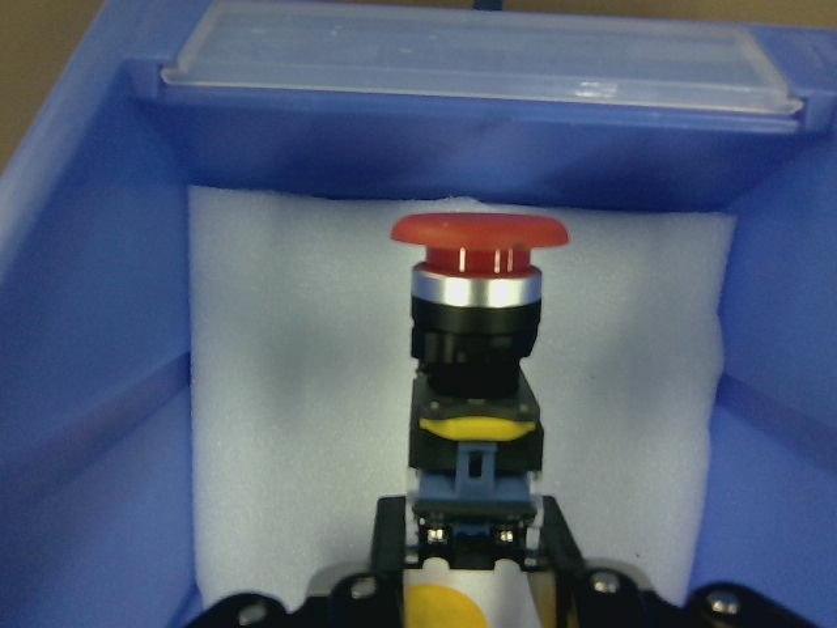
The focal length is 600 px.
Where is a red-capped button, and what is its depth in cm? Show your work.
Pixel: (466, 242)
Edge pixels: (416, 244), (565, 244)
Size in the image = 565 - 416 = 149 px
Real size ~ 3.3 cm
Distance from the camera = focal length * real size / size in the image = 600 * 3.3 / 149 = 13.3 cm
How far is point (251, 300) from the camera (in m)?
0.200
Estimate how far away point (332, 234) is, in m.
0.197
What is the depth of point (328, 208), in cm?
19.5
